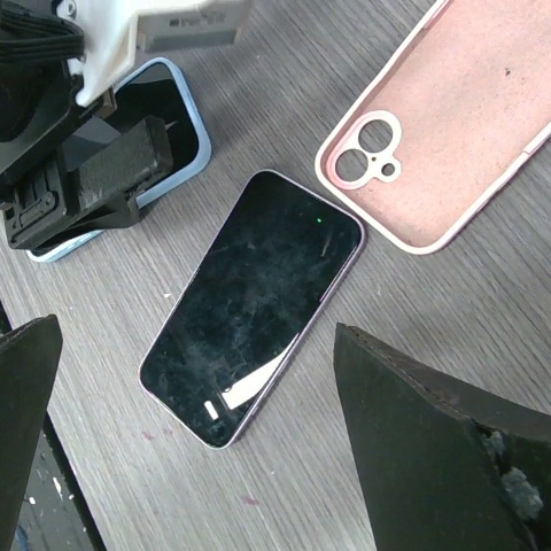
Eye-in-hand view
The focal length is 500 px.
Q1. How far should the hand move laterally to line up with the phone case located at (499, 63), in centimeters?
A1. Right by 13.4 centimeters.

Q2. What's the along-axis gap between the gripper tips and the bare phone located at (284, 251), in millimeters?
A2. 94 millimeters.

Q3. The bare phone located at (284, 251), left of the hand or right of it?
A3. Right.

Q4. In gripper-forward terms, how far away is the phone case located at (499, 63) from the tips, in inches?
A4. 5.1 inches.

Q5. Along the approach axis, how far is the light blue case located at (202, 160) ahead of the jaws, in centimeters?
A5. 15.4 centimeters.

